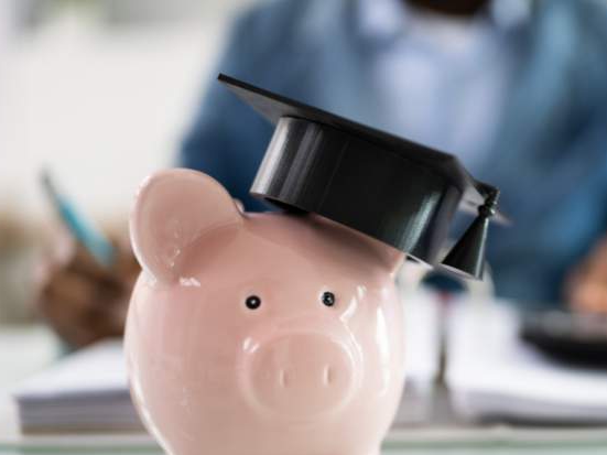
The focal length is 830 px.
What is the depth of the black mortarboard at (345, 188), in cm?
32.1
